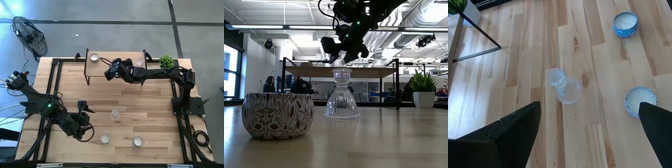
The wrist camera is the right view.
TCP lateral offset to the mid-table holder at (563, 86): left 40 millimetres
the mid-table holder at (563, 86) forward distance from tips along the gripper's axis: 209 millimetres
